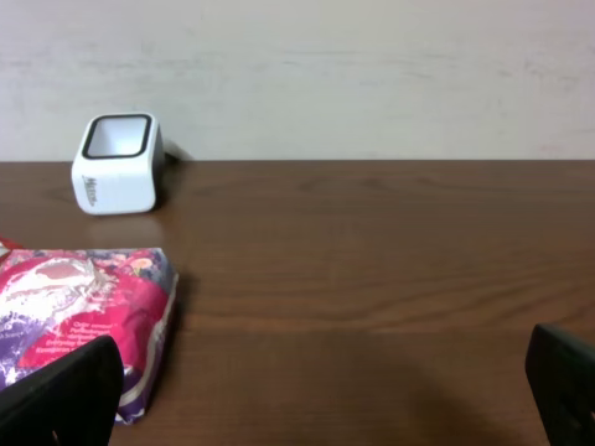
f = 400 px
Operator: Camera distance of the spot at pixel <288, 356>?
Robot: 30.1 cm.
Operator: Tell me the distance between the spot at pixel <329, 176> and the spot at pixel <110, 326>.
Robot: 36.9 cm.
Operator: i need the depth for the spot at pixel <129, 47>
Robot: 53.9 cm.
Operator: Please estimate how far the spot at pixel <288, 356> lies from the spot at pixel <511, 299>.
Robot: 20.2 cm.
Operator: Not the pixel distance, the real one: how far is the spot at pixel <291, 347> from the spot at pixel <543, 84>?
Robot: 51.6 cm.
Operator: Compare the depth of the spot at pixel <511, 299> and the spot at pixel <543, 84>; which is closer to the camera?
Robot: The spot at pixel <511, 299>.
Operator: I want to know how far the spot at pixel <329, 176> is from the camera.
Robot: 56.1 cm.
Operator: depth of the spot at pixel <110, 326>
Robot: 25.5 cm.
